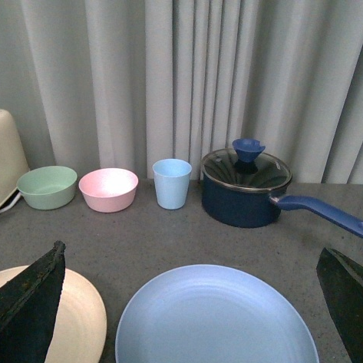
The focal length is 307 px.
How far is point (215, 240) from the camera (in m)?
0.533
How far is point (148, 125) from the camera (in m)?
0.658
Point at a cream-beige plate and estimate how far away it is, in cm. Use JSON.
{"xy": [75, 323], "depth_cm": 37.6}
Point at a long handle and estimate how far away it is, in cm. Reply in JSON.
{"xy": [332, 218], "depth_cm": 44.3}
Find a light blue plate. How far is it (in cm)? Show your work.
Position in the image: (217, 323)
Opposite edges: (121, 316), (300, 316)
Size in pixels = 300 - 121 = 179 px
Physical size ≈ 21.5 cm
Depth = focal length · physical size / size in pixels = 307 · 21.5 / 179 = 36.9 cm
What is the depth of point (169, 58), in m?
0.565
